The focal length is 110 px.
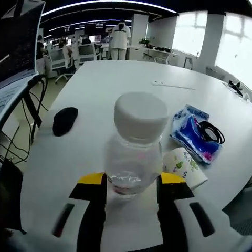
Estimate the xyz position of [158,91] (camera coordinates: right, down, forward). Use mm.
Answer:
(144, -153, 459)

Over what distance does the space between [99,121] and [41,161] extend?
0.192 metres

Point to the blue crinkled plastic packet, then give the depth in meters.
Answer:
(192, 134), 0.246 meters

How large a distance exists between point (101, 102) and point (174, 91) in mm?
349

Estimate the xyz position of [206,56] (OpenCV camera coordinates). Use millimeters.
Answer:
(2196, -1951, 2008)

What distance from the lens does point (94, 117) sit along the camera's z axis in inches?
12.30

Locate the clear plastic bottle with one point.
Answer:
(131, 157)

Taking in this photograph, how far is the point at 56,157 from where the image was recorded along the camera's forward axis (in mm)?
211

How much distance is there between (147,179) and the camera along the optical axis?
3.05 inches

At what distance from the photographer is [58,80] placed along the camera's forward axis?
2373 mm

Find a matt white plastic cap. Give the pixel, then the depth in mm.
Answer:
(140, 114), 53 mm

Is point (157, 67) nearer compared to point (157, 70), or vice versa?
point (157, 70)

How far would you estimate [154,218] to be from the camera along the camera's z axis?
0.449ft

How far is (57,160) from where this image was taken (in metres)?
0.205

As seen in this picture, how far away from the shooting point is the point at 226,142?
0.858ft

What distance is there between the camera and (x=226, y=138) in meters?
0.276

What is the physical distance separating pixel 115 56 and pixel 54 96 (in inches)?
66.25

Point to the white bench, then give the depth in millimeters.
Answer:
(118, 84), 486 millimeters

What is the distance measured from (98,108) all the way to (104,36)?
3223mm

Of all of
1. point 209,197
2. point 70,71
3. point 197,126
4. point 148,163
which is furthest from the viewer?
point 70,71

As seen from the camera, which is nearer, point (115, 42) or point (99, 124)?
point (99, 124)
